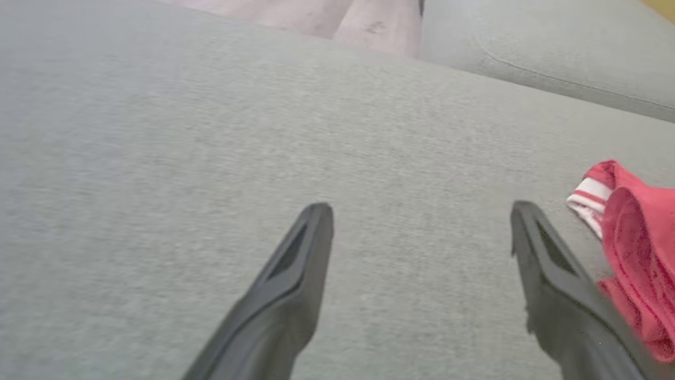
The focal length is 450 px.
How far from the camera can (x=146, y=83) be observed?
0.284 metres

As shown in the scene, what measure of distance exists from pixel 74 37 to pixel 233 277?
0.240 m

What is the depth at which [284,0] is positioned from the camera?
1.563 metres

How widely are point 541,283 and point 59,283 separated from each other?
16.4cm

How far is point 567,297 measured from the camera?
0.074 meters

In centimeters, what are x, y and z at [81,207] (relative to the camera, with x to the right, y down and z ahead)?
(-10.2, 0.7, 20.1)

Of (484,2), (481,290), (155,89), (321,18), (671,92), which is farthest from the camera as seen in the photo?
(321,18)

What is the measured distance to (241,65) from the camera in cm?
32.1

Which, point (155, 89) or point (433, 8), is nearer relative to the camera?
point (155, 89)

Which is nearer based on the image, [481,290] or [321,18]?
[481,290]

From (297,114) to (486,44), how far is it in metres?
0.414

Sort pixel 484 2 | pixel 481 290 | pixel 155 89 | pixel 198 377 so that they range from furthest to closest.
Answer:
pixel 484 2 > pixel 155 89 > pixel 481 290 > pixel 198 377

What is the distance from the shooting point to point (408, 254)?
197 millimetres

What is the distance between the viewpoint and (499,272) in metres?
0.193

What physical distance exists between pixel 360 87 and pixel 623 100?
425mm

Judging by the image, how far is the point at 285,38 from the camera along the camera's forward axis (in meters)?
0.386

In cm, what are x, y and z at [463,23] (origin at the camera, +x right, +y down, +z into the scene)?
(19.5, -26.1, 67.6)

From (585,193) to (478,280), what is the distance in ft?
0.300

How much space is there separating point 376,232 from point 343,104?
0.377 feet

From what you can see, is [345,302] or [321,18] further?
[321,18]

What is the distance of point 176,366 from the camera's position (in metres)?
0.155

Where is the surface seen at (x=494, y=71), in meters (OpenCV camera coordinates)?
(0.206, -0.157, 0.565)

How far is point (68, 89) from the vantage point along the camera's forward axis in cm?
26.9
